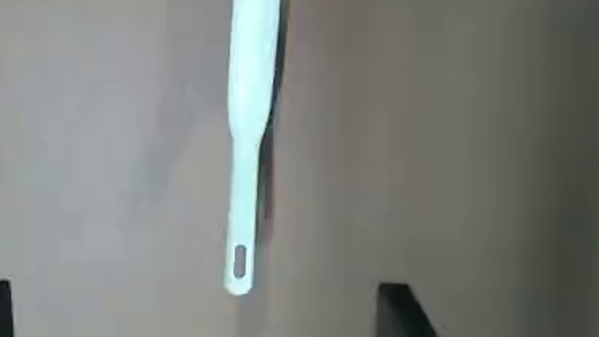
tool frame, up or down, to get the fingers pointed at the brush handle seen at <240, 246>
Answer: Move the gripper down.
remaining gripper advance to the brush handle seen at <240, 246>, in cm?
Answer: About 36cm, forward only.
